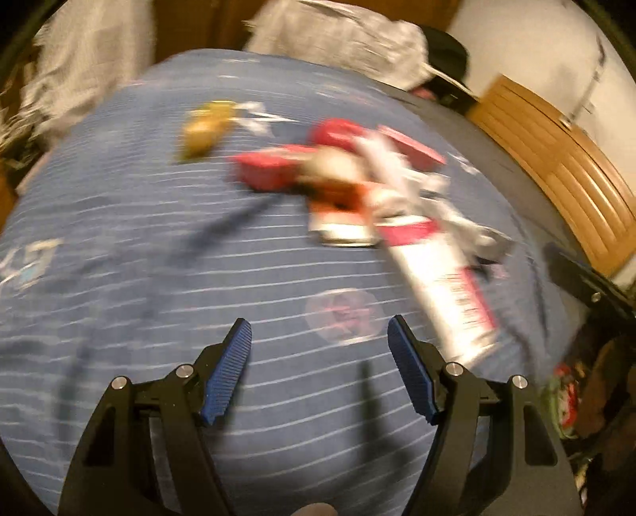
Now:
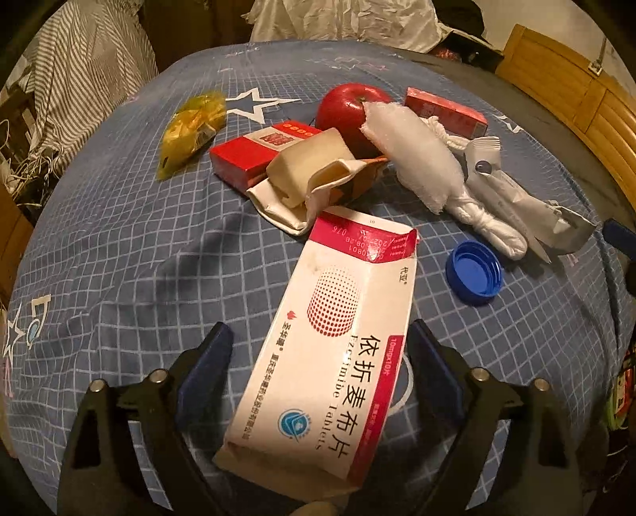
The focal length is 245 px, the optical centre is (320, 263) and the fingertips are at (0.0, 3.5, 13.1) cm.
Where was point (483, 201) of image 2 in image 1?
[428, 218]
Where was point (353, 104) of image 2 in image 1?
[337, 135]
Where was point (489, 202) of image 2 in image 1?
[434, 219]
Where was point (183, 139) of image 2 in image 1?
[203, 135]
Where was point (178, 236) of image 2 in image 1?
[197, 209]
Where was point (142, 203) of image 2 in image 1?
[158, 178]
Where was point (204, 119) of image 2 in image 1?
[216, 121]
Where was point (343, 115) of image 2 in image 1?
[328, 142]
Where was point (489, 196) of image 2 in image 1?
[433, 215]
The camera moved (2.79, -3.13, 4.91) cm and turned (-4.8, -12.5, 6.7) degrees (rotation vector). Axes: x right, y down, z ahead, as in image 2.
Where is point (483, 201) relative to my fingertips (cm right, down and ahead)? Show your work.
Match in image 1: (428, 218)
Lens distortion: too large to triangulate
Estimated depth ~ 14.7 cm
Right of the camera ~ 12.0 cm
Down from the camera ~ -4.6 cm
Offset = (right, down, depth) - fingertips = (12.0, -4.6, 14.7) - (0.0, 3.5, 13.1) = (12.0, -8.1, 1.6) cm
Between the fingers? no
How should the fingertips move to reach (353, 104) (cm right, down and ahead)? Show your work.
Match in image 1: (337, 135)
Lens distortion: too large to triangulate
Estimated depth ~ 17.1 cm
Right of the camera ~ 2.7 cm
Down from the camera ~ -13.2 cm
Offset = (right, down, depth) - fingertips = (2.7, -13.2, 17.1) - (0.0, 3.5, 13.1) = (2.7, -16.7, 4.0) cm
Between the fingers? no
